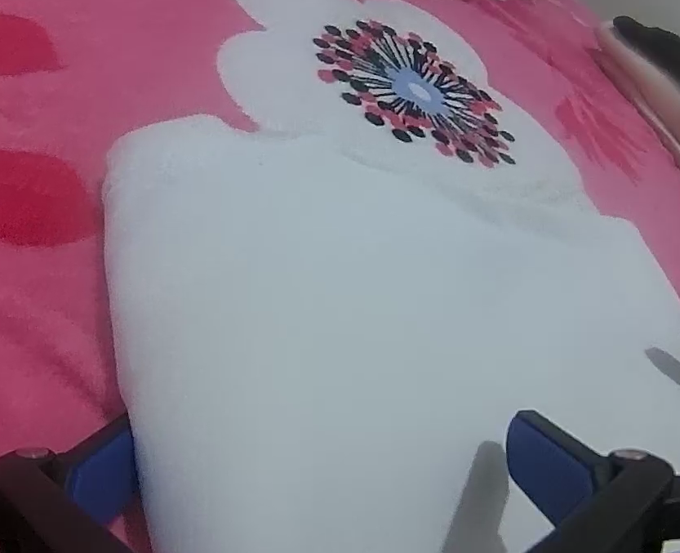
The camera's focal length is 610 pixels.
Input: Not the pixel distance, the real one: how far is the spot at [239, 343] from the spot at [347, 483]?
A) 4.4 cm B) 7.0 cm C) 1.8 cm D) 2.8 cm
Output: A) 4.4 cm
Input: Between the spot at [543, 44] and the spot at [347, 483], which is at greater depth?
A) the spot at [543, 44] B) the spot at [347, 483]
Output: A) the spot at [543, 44]
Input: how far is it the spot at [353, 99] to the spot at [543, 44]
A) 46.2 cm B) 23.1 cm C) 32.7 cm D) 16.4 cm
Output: C) 32.7 cm
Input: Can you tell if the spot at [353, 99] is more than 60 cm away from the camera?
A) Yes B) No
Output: B) No
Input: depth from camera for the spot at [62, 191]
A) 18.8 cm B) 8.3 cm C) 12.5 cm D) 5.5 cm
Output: A) 18.8 cm
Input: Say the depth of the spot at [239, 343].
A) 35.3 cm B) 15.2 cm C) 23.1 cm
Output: B) 15.2 cm
